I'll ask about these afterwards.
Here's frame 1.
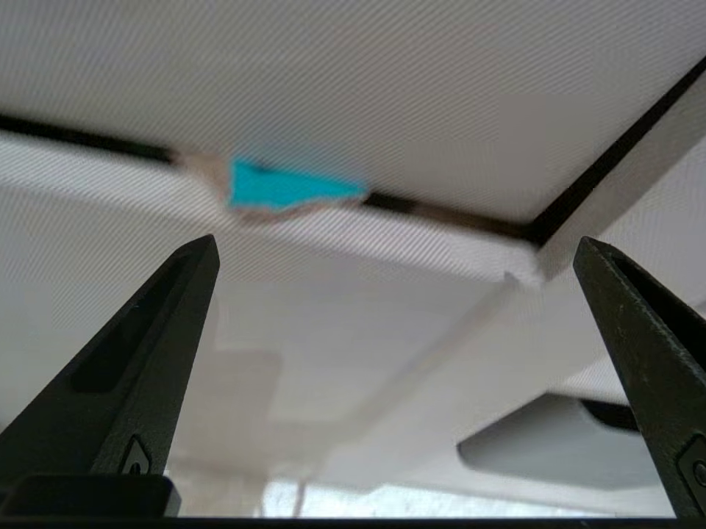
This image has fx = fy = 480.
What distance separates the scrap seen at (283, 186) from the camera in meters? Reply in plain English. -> The camera sees the scrap seen at (283, 186) at a depth of 0.143 meters.
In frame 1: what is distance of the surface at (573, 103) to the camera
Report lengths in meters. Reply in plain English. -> From the lens, the surface at (573, 103) is about 0.114 meters away.
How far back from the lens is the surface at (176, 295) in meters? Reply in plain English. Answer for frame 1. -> The camera is separated from the surface at (176, 295) by 0.101 meters.
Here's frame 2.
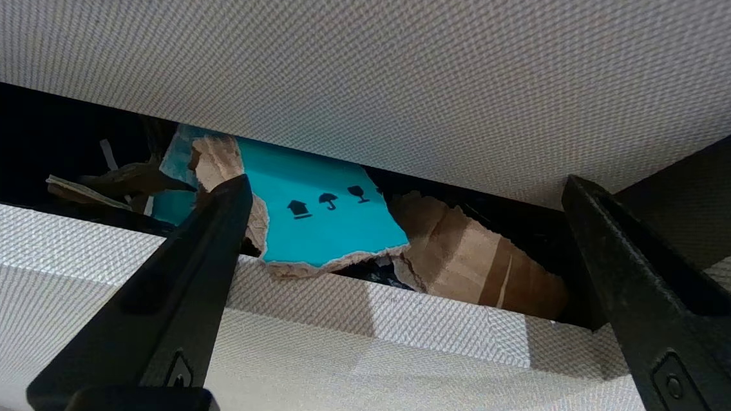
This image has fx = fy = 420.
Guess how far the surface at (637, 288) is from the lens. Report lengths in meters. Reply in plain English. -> From the viewpoint of this photo, the surface at (637, 288) is 0.088 meters away.
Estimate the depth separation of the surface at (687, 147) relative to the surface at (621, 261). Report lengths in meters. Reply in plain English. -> Depth-wise, the surface at (687, 147) exceeds the surface at (621, 261) by 0.030 meters.
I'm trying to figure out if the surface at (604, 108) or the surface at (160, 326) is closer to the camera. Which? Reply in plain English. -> From the camera's viewpoint, the closer of the surface at (604, 108) and the surface at (160, 326) is the surface at (160, 326).
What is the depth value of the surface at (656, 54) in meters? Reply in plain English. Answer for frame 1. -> Seen from the camera, the surface at (656, 54) lies at a depth of 0.101 meters.
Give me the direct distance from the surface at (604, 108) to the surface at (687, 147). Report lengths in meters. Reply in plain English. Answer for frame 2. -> Measured point to point, the surface at (604, 108) and the surface at (687, 147) are 0.032 meters apart.
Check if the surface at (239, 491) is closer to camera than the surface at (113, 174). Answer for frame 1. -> No.
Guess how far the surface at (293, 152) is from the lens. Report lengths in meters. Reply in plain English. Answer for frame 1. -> Relative to the camera, the surface at (293, 152) sits at a depth of 0.137 meters.
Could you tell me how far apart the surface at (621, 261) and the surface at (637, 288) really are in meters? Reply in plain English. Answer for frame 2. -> The distance of the surface at (621, 261) from the surface at (637, 288) is about 0.008 meters.
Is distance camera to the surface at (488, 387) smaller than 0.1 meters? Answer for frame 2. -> No.
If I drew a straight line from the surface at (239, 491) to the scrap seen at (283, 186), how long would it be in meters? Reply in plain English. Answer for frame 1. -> Between the surface at (239, 491) and the scrap seen at (283, 186), the distance is 0.566 meters.
